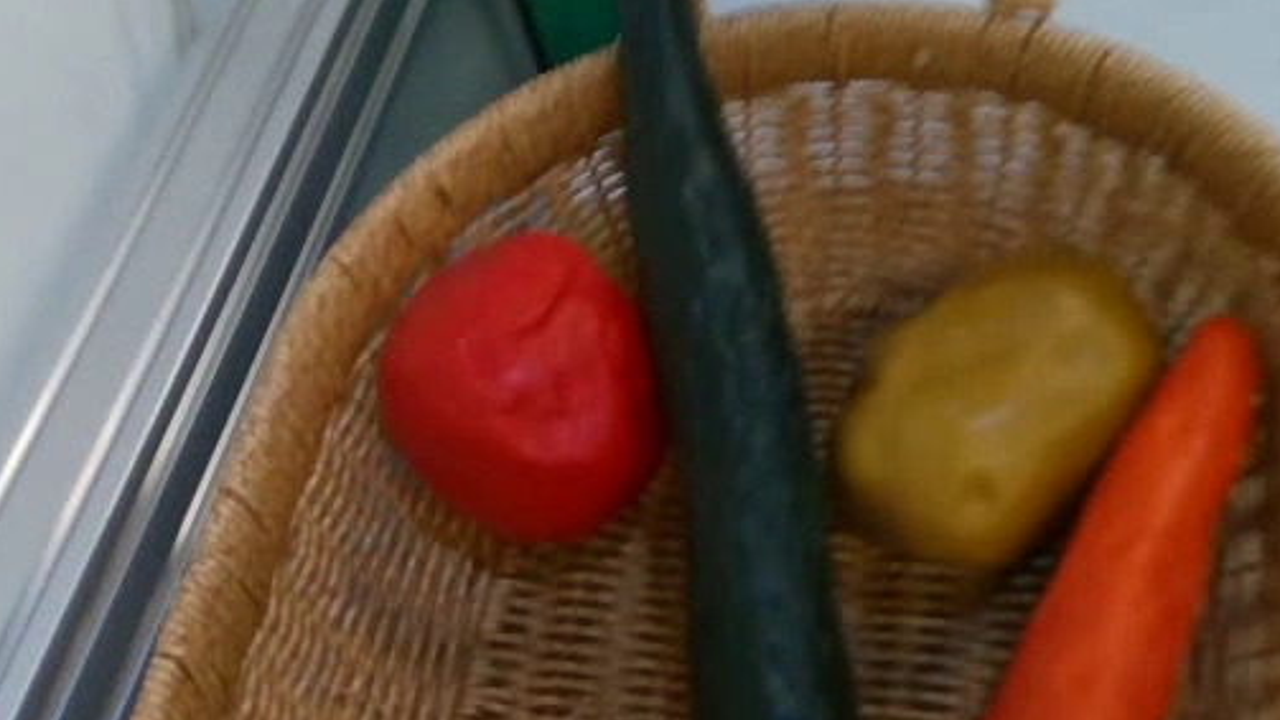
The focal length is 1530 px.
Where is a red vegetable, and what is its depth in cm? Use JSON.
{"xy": [515, 385], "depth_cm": 36.6}
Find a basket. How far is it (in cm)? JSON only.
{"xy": [309, 698], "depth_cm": 37.6}
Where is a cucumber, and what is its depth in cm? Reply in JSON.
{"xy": [739, 566], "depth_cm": 33.7}
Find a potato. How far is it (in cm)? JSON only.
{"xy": [996, 408], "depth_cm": 34.9}
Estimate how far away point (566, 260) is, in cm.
38.1
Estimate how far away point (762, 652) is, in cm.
32.9
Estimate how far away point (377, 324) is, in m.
0.398
